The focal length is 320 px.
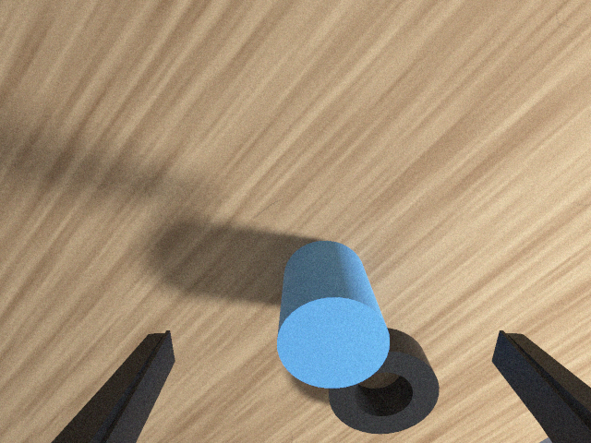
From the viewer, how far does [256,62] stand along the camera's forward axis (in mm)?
137

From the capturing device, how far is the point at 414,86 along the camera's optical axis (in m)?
0.14

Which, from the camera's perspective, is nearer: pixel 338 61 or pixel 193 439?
pixel 338 61

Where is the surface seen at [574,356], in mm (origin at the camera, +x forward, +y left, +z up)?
(187, -164, -80)

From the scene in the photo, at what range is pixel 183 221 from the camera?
162 millimetres

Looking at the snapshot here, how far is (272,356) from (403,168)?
131 mm

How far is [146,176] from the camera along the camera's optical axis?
0.15 meters

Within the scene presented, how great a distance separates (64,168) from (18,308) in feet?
0.31

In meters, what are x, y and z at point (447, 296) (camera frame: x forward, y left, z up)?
(0.174, -0.084, -0.041)

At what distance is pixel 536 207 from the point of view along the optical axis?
15.6 centimetres

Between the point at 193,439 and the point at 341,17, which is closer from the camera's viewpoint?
the point at 341,17

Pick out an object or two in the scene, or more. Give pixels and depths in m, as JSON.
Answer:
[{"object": "cylinder", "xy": [330, 317], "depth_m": 0.118}]

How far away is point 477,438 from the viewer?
0.692ft

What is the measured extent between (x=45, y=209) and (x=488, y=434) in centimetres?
29.8

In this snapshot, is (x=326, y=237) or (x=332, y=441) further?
(x=332, y=441)

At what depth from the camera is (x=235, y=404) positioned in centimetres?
20.5

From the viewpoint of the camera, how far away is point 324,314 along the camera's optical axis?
0.12m

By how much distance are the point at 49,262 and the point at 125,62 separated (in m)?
0.11
